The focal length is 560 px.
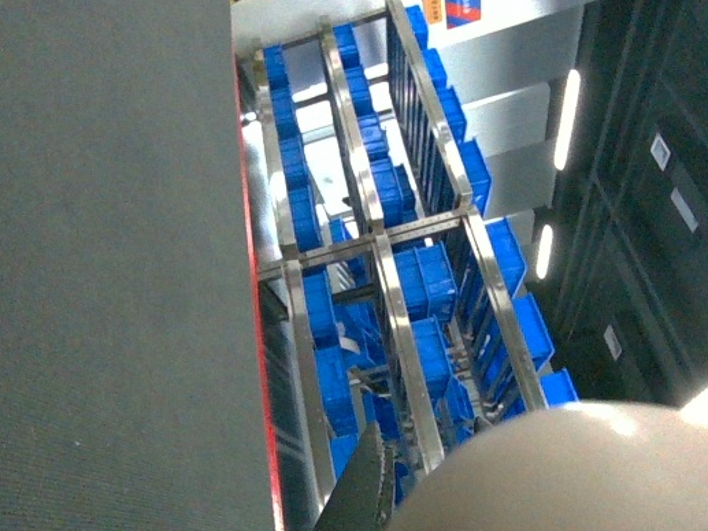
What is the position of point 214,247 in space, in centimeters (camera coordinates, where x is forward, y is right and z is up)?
(68.0, -16.9, 2.1)

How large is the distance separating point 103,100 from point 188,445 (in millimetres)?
305

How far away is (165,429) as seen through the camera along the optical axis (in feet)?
1.423

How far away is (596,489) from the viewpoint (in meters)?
0.069

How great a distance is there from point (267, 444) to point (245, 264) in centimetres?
25.3

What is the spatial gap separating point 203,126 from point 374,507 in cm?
73.8

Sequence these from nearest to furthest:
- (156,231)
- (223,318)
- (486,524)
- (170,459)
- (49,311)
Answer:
(486,524) → (49,311) → (170,459) → (156,231) → (223,318)

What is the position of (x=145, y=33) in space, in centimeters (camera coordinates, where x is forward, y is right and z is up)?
(63.6, -23.0, 25.7)

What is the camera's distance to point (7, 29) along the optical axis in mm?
376

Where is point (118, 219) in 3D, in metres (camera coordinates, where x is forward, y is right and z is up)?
(0.456, -0.190, 0.037)

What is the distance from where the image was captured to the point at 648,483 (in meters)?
0.067

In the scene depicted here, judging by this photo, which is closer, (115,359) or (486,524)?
(486,524)

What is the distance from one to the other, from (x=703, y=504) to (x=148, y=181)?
1.770 ft

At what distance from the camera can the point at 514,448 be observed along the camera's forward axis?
0.259ft

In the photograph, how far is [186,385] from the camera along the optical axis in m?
0.498

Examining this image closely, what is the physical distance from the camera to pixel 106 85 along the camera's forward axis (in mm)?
501

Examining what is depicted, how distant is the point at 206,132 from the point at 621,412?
75.2cm

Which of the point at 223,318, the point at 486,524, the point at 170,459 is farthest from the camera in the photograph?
the point at 223,318

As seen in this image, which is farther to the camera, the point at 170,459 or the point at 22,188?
the point at 170,459

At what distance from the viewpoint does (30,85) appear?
0.385 m

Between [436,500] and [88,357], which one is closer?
[436,500]

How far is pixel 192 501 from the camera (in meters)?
0.446

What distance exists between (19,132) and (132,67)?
24.5 centimetres
